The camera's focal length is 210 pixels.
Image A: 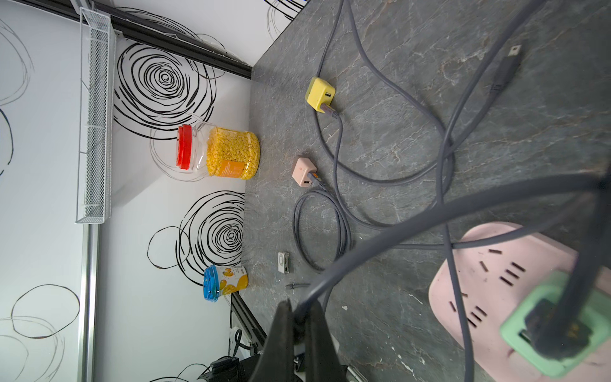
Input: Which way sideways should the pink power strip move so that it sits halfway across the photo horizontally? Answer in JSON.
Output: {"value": "left"}
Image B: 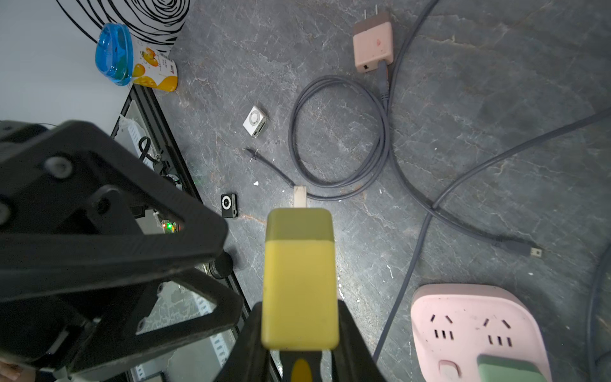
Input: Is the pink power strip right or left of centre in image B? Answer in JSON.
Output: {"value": "right"}
